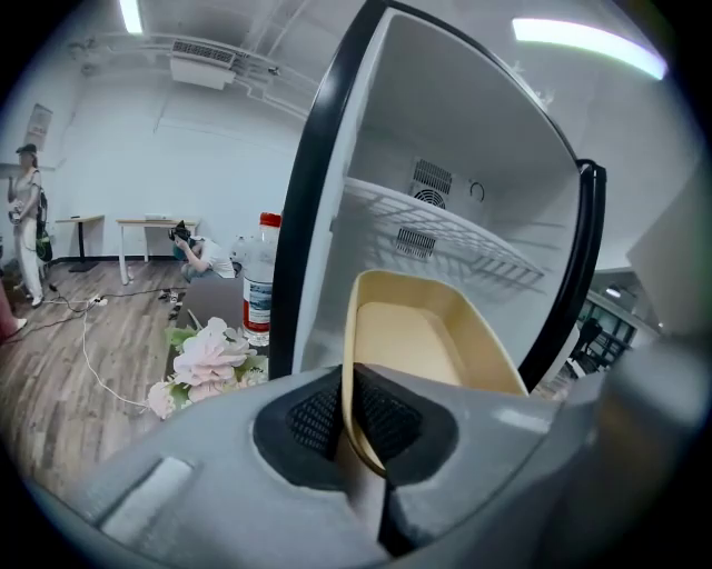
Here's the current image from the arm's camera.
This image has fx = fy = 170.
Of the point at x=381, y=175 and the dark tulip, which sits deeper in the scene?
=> This photo doesn't show any dark tulip.
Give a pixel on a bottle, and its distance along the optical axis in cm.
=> x=263, y=290, 23.7 cm
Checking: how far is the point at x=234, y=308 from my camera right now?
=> That's 34.8 cm.
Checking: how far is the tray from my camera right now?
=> The tray sits about 15.7 cm away.
